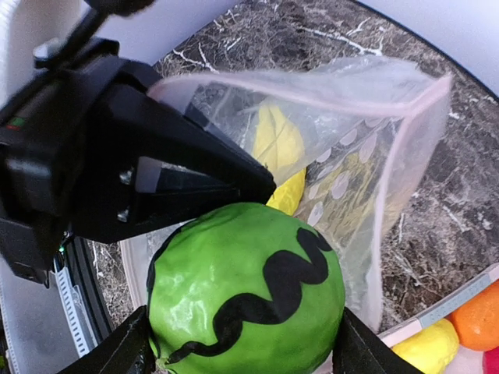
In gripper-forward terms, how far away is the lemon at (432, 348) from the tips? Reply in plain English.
About 28 mm.

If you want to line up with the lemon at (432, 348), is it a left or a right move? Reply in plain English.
My answer: right.

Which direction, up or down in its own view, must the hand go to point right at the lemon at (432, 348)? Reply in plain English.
The gripper should go down.

